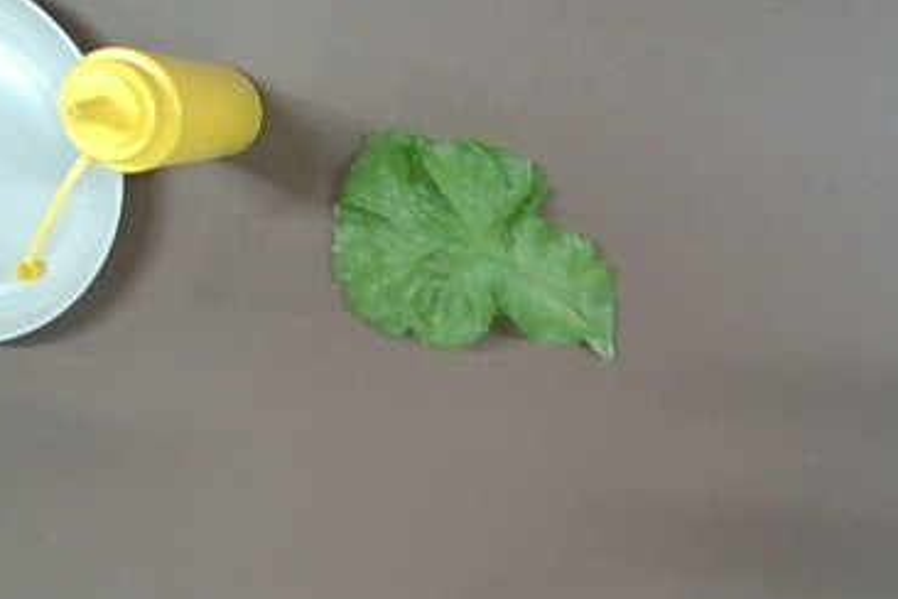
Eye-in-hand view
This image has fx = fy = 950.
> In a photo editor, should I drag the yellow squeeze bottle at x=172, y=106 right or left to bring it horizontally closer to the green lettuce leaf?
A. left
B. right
B.
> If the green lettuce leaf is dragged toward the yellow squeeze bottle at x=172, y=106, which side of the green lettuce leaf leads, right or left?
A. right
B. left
B.
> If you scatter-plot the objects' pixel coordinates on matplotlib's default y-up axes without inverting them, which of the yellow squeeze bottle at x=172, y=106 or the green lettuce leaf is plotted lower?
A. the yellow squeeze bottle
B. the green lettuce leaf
A.
